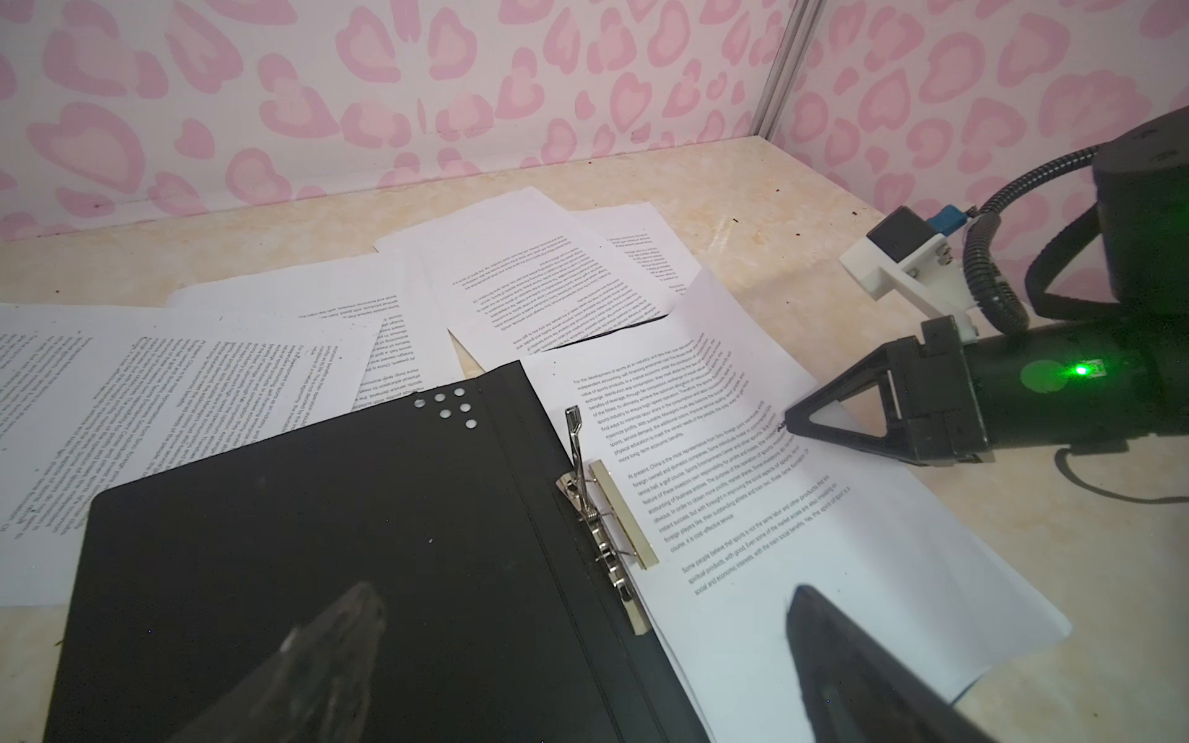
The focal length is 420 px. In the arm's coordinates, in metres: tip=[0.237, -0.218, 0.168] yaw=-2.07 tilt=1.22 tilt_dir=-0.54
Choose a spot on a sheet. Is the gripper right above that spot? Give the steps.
Sheet: at (134, 391)
Spot straight below the gripper: (540, 707)
Offset right in the picture ~ -0.298 m
Offset up in the picture ~ 0.170 m
Picture right, in the arm's axes = (cos(yaw), sin(yaw)) = (cos(-2.07), sin(-2.07)) = (-0.479, -0.878)
Picture up, in the arm's axes = (-sin(yaw), cos(yaw)) = (0.878, -0.479)
Move = offset right * picture right + offset up * picture up = -0.298 * (-0.479, -0.878) + 0.170 * (0.878, -0.479) = (0.292, 0.180) m
Goal = tip + move = (0.237, -0.218) + (0.292, 0.180) = (0.529, -0.038) m
Length of the move = sqrt(0.292**2 + 0.180**2) = 0.343 m
Lined up (within 0.02 m)? 0.343 >= 0.02, so no
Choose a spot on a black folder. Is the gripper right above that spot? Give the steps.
Black folder: at (394, 496)
Spot straight below the gripper: (540, 707)
Offset right in the picture ~ -0.099 m
Offset up in the picture ~ 0.102 m
Picture right, in the arm's axes = (cos(yaw), sin(yaw)) = (cos(-2.07), sin(-2.07)) = (-0.479, -0.878)
Picture up, in the arm's axes = (-sin(yaw), cos(yaw)) = (0.878, -0.479)
Move = offset right * picture right + offset up * picture up = -0.099 * (-0.479, -0.878) + 0.102 * (0.878, -0.479) = (0.137, 0.038) m
Goal = tip + move = (0.237, -0.218) + (0.137, 0.038) = (0.374, -0.180) m
Length of the move = sqrt(0.137**2 + 0.038**2) = 0.142 m
Lined up (within 0.02 m)? 0.142 >= 0.02, so no
